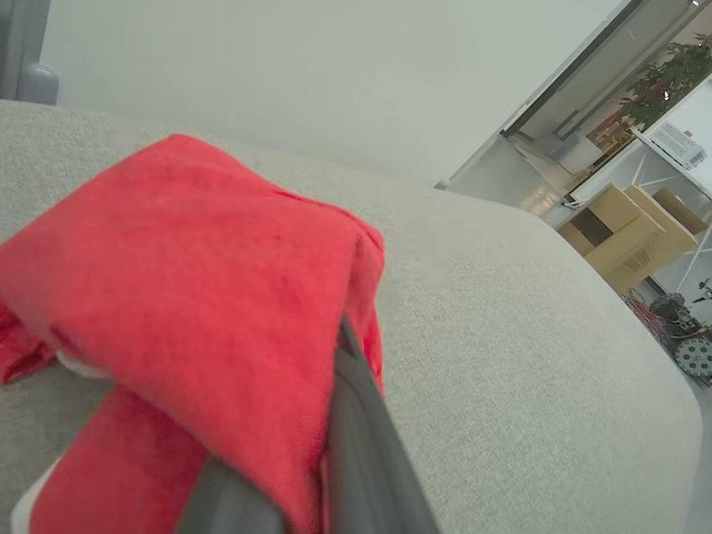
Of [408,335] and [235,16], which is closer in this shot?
[408,335]

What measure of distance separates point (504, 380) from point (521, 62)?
80.2 cm

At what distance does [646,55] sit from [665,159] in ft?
4.598

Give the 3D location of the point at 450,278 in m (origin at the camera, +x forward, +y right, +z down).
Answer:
(0.383, 0.083, 0.010)

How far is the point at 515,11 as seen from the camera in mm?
769

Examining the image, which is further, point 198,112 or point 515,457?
point 198,112

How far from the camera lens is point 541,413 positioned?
1.072 ft

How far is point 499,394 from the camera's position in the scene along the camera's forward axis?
0.310 metres

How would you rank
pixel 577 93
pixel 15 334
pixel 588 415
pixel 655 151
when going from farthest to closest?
1. pixel 577 93
2. pixel 655 151
3. pixel 588 415
4. pixel 15 334

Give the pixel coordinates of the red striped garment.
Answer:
(177, 296)

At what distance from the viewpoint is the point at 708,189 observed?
320.3 centimetres

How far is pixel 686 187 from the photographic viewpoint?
331.0 centimetres

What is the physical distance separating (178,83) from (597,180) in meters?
3.819

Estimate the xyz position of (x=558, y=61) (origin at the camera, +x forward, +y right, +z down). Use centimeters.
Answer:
(95.3, 44.2, -45.4)

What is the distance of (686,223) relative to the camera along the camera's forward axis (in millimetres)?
2564

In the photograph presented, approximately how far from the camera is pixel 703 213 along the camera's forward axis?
323.2 cm

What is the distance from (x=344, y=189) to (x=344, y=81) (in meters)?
0.408

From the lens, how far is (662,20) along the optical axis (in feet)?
13.187
